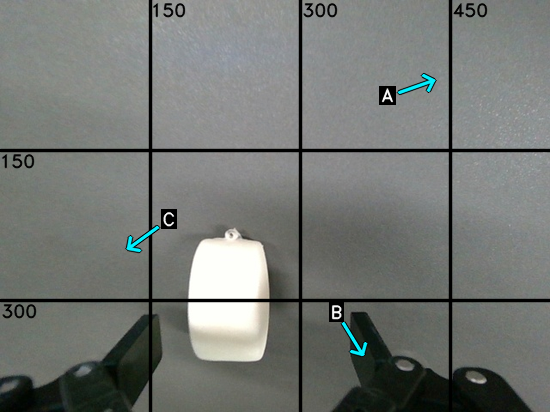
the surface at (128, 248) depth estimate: 186 millimeters
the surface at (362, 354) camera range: 129 millimeters
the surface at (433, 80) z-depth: 164 millimeters
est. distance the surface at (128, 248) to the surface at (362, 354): 135 millimeters
